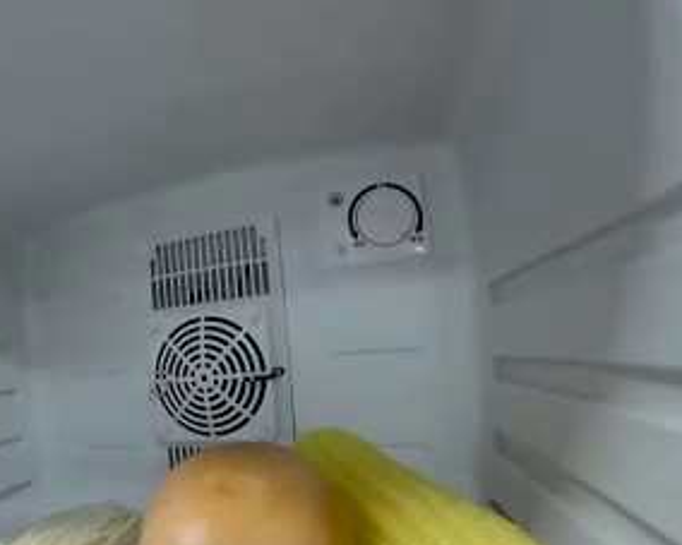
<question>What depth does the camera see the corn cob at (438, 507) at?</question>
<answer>Approximately 4.1in.</answer>
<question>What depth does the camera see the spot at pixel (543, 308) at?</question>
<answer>Approximately 5.8in.</answer>
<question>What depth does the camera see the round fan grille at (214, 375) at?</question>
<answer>Approximately 8.4in.</answer>
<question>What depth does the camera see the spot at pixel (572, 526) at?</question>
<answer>Approximately 4.1in.</answer>
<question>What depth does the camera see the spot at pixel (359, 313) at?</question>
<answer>Approximately 8.9in.</answer>
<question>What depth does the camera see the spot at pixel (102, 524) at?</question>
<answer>Approximately 4.7in.</answer>
